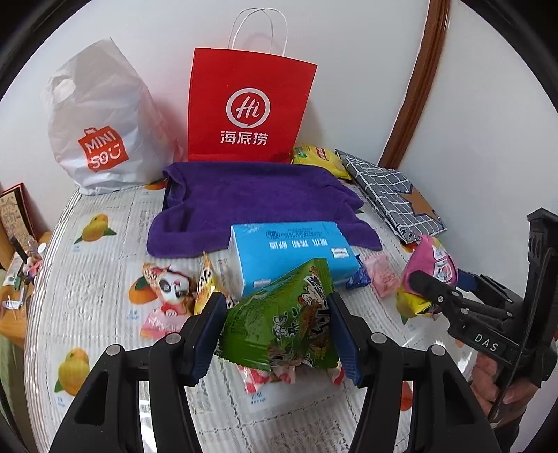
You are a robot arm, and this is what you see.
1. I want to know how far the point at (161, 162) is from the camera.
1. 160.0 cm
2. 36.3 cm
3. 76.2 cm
2.
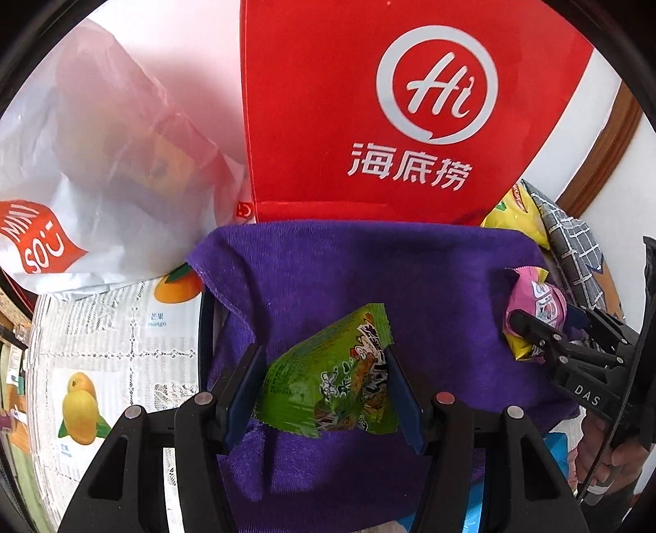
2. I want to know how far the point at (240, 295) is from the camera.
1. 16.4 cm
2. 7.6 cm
1.
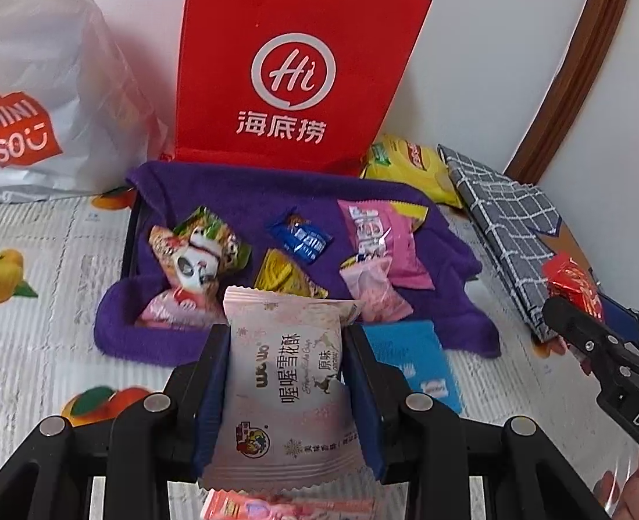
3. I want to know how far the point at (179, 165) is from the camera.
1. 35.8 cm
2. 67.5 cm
1.
